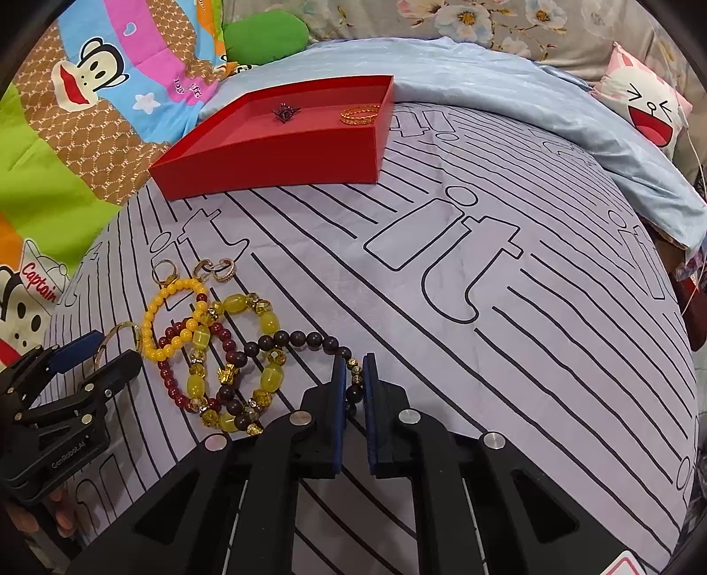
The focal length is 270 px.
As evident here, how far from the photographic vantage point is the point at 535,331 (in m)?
0.126

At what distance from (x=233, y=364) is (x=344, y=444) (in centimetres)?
7.0

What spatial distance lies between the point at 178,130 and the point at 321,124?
30.0 centimetres

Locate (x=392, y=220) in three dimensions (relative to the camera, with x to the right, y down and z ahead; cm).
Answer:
(2.5, -5.3, 18.1)

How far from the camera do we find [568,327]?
0.404ft

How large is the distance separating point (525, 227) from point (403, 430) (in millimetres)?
172

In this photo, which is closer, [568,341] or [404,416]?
[404,416]

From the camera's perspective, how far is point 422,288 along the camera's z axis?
149mm

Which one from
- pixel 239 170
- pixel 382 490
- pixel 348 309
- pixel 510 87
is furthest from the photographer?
pixel 510 87

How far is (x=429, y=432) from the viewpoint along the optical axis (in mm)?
67

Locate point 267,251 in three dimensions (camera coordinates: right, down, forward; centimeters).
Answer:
(-5.9, -3.2, 17.8)

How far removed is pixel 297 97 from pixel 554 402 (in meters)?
0.470

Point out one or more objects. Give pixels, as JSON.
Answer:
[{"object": "yellow crystal bracelet", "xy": [246, 349]}, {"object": "dark bead bracelet", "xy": [286, 339]}]

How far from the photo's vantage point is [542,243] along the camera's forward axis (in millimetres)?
158

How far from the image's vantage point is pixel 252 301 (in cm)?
15.1

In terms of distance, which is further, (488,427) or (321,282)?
(321,282)

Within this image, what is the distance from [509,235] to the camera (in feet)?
0.540

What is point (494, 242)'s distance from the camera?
16.2 cm
